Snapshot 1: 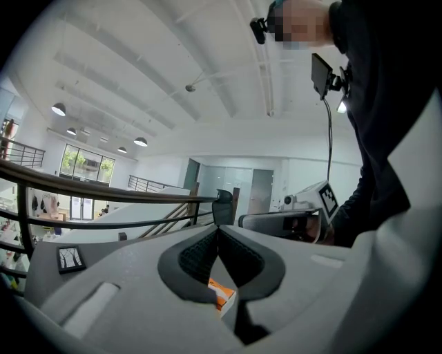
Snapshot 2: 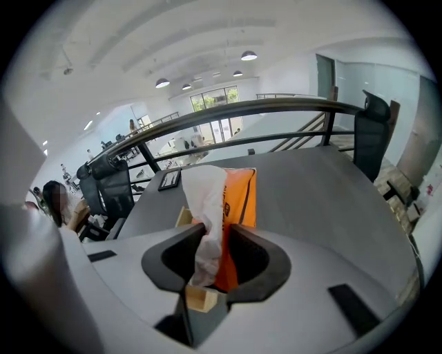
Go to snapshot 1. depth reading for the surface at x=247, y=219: 0.14 metres
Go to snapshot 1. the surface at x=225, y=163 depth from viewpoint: 4.50 metres
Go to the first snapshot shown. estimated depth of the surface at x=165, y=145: 4.05 metres
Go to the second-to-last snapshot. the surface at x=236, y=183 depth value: 4.48 metres
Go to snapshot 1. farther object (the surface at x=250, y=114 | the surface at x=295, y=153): The surface at x=250, y=114
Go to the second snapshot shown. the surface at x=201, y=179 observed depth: 0.11 metres
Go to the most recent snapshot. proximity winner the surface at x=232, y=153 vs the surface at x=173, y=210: The surface at x=173, y=210
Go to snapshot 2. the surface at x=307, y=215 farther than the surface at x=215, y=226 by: 0.15 metres
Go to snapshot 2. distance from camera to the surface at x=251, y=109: 0.50 metres
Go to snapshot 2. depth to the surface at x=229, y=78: 4.25 metres
